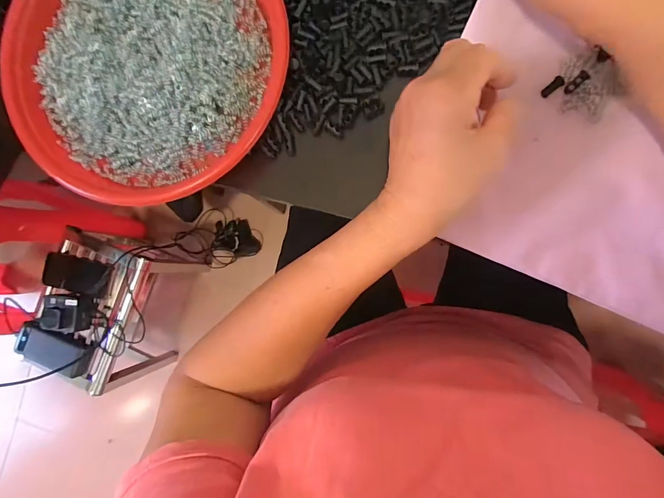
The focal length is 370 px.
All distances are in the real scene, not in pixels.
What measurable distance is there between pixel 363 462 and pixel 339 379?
7.6 centimetres

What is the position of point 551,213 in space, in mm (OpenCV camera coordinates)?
(161, -25, 271)

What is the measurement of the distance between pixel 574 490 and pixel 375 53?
319 mm

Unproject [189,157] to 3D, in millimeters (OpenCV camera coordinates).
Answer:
(-120, -77, 316)

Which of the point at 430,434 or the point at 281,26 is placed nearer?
the point at 430,434

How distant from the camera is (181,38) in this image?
0.305 m

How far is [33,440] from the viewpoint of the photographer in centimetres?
124.4

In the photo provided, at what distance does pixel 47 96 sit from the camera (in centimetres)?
32.5

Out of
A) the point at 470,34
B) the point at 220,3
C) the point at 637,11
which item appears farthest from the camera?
the point at 220,3

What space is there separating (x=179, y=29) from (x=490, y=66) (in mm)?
244

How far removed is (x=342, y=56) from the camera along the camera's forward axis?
0.305m

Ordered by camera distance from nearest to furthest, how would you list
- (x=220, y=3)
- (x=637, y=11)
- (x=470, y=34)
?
1. (x=637, y=11)
2. (x=470, y=34)
3. (x=220, y=3)

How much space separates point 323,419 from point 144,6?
360 mm

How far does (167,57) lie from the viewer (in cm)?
30.4

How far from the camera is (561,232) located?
10.73 inches

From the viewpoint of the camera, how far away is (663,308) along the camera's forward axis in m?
0.265

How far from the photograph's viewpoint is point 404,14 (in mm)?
302

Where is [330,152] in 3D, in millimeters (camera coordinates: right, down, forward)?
(-1, -80, 315)

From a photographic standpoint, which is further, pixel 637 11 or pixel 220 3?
pixel 220 3

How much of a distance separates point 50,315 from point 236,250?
462 millimetres

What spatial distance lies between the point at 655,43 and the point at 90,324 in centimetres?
94.3

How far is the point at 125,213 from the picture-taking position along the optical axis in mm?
1145

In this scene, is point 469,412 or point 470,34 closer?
point 469,412
